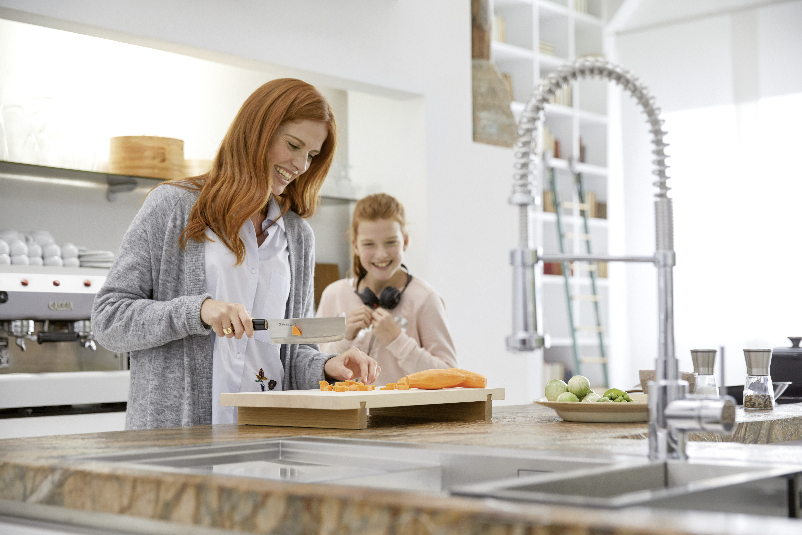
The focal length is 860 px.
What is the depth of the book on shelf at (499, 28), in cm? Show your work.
Endpoints: (499, 15), (498, 41)
Real size ~ 20.5 cm
Size in pixels = sqrt((499 - 498)**2 + (41 - 15)**2) = 26 px
Depth = focal length * real size / size in pixels = 860 * 20.5 / 26 = 678.1 cm
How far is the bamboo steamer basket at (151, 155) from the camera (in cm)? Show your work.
Endpoints: (109, 153), (184, 160)
Real size ~ 32.2 cm
Size in pixels = sqrt((184 - 109)**2 + (160 - 153)**2) = 75 px
Depth = focal length * real size / size in pixels = 860 * 32.2 / 75 = 369.2 cm
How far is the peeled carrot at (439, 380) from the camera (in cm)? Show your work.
Endpoints: (407, 380), (465, 377)
Real size ~ 12.5 cm
Size in pixels = sqrt((465 - 407)**2 + (380 - 377)**2) = 58 px
Depth = focal length * real size / size in pixels = 860 * 12.5 / 58 = 185.3 cm
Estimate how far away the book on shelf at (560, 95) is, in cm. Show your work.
Endpoints: (568, 84), (568, 106)
Real size ~ 18.6 cm
Size in pixels = 106 - 84 = 22 px
Depth = focal length * real size / size in pixels = 860 * 18.6 / 22 = 727.1 cm
